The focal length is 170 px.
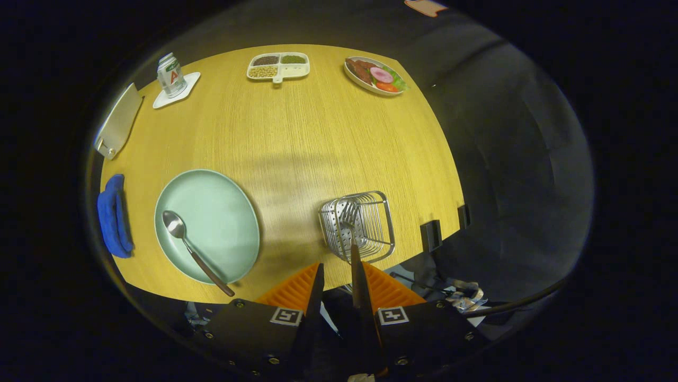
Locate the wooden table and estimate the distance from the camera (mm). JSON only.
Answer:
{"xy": [318, 132], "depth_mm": 325}

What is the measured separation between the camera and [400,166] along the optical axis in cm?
38.7

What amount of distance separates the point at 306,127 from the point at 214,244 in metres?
0.30

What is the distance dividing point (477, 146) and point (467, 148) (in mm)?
50

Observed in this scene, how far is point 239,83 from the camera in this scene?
0.874 feet

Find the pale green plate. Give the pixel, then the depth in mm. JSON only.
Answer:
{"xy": [222, 206], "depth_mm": 223}

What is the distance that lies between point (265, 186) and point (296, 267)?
16.6 centimetres

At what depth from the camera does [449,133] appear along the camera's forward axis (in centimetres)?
57.1

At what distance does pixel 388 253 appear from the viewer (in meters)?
0.22

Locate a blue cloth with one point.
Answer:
(112, 214)

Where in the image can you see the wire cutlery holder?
[370,222]

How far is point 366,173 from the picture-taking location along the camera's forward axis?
0.35m

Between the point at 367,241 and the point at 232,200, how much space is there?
0.814 feet

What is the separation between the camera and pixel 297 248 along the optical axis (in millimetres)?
267

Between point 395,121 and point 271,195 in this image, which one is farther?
point 395,121

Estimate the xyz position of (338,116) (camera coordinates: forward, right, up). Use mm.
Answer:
(351, -13, 201)

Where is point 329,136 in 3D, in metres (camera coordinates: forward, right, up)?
(0.333, -0.030, 0.136)

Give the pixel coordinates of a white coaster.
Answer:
(190,82)

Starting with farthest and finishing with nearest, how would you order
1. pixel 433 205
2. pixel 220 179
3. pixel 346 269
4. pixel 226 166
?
pixel 433 205 > pixel 346 269 > pixel 226 166 > pixel 220 179

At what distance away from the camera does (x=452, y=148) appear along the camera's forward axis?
1.930 ft

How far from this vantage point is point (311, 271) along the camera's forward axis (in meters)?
0.12

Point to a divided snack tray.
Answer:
(278, 66)

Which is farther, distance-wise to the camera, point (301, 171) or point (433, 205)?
point (433, 205)
